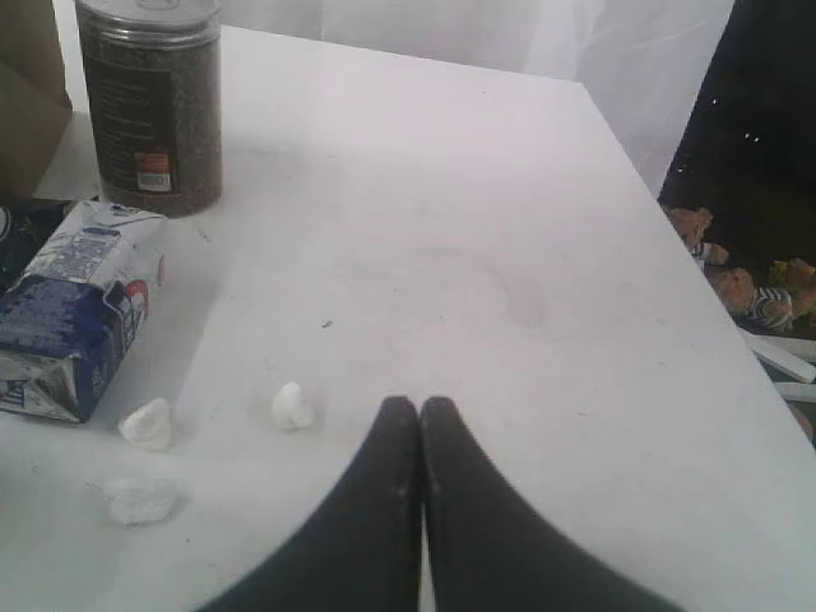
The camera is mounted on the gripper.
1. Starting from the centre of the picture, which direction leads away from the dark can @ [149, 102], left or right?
right
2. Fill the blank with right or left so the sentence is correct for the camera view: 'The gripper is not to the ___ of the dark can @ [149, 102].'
left
